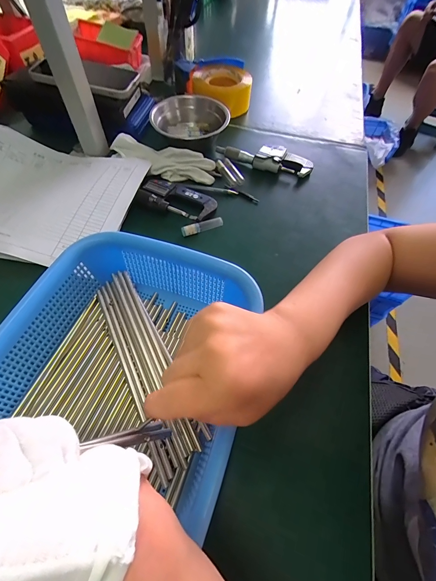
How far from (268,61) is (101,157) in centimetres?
201.1

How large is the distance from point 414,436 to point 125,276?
14.54 inches

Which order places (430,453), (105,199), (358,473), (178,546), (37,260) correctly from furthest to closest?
(105,199), (37,260), (358,473), (430,453), (178,546)

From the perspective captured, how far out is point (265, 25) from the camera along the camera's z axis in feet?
4.960

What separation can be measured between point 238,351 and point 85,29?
750 millimetres

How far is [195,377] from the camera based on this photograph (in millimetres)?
169

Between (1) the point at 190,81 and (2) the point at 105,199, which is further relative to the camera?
(1) the point at 190,81

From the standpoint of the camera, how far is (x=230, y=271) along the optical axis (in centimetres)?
27.4

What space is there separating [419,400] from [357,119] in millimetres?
515

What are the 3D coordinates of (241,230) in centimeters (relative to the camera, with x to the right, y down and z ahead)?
(3.3, -8.5, 39.3)

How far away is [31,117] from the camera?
0.475m

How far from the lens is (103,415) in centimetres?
28.9

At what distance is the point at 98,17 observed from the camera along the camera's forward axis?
73.9cm

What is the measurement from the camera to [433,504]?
198mm

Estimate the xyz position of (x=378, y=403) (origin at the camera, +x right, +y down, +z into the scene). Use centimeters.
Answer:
(21.3, 15.1, 36.9)

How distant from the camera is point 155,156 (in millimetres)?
436

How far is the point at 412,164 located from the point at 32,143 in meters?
1.889

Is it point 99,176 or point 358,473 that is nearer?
point 358,473

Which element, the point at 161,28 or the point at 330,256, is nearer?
the point at 330,256

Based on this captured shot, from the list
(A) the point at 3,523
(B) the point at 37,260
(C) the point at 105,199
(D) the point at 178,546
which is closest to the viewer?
(A) the point at 3,523

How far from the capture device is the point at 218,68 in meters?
0.523

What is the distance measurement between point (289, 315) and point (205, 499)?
0.552 ft

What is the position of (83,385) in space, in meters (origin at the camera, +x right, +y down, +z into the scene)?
(-0.141, 0.100, 0.292)
